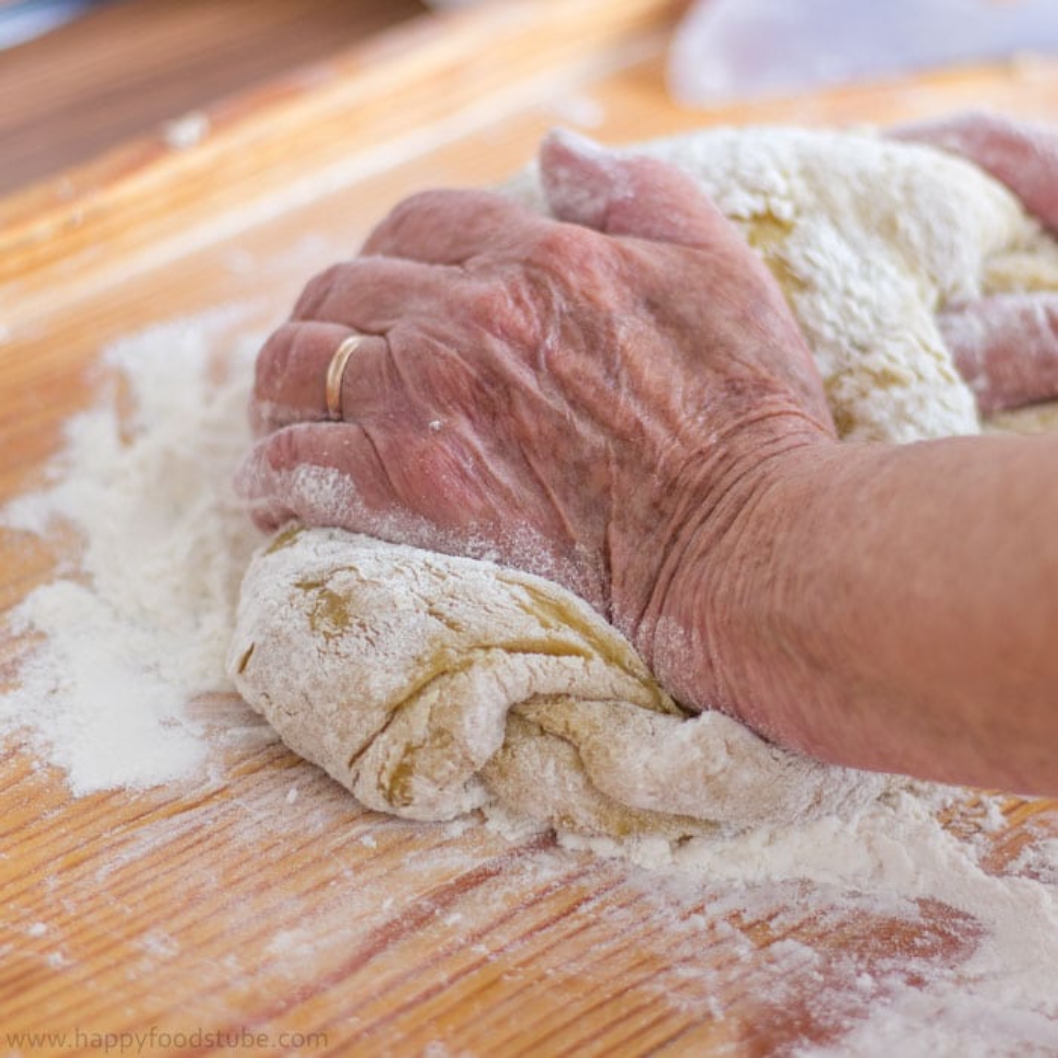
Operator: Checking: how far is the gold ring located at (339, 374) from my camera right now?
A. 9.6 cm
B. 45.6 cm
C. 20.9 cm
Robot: B. 45.6 cm
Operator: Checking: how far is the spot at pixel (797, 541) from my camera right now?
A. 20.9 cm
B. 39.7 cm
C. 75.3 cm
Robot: B. 39.7 cm
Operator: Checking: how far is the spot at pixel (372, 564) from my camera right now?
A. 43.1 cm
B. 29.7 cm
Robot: A. 43.1 cm
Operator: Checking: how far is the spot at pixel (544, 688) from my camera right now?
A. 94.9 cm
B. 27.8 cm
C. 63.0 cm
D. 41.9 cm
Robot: D. 41.9 cm
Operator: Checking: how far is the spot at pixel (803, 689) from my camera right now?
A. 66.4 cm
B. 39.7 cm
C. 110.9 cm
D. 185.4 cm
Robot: B. 39.7 cm
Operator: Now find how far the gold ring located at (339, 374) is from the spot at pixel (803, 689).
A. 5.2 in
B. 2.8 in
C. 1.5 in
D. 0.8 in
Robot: A. 5.2 in
